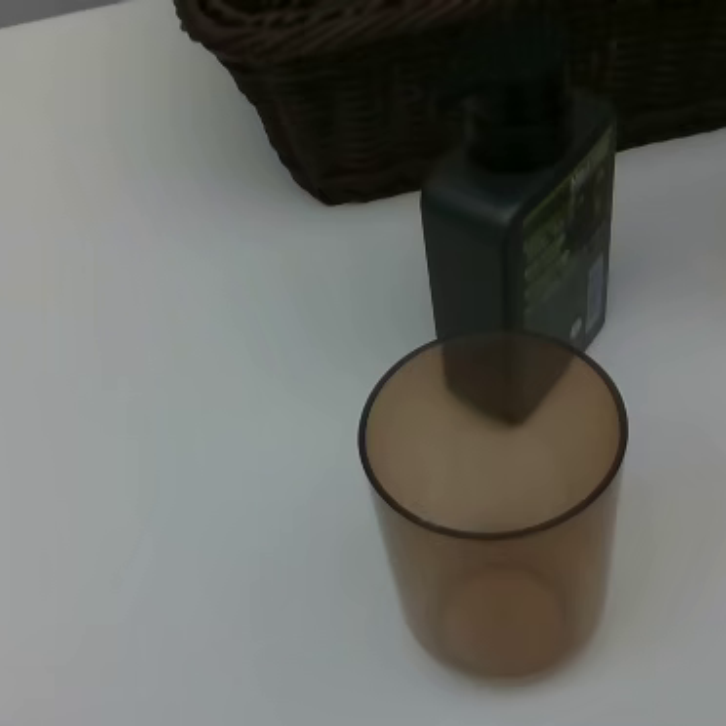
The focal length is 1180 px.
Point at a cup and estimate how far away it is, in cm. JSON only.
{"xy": [490, 434], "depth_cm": 36.7}
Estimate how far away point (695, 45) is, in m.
0.48
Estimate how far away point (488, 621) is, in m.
0.34
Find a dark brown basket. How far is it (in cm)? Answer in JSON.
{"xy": [342, 77], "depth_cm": 46.0}
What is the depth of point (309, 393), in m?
0.46
